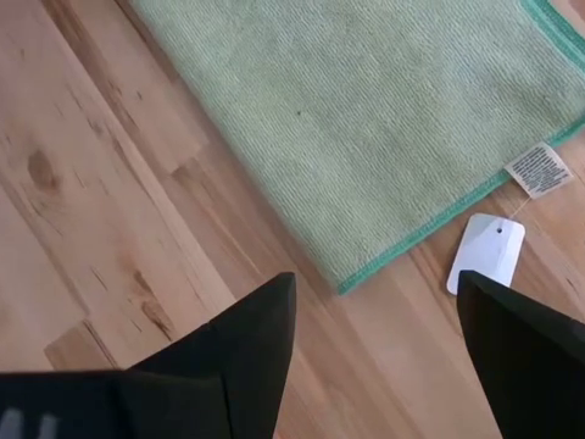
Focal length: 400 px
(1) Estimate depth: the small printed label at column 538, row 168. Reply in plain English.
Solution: From the lens, the small printed label at column 538, row 168 is about 23.1 cm away.
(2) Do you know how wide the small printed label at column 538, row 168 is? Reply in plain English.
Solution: The breadth of the small printed label at column 538, row 168 is about 2.9 cm.
